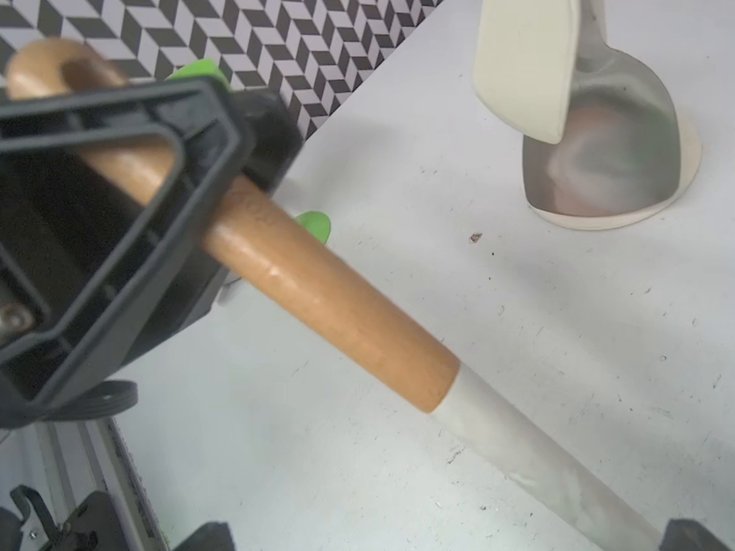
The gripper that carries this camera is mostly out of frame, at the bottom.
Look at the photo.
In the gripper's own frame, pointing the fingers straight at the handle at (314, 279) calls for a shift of 0.027 m left and 0.046 m up.
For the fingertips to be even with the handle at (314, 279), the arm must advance 1 inch.
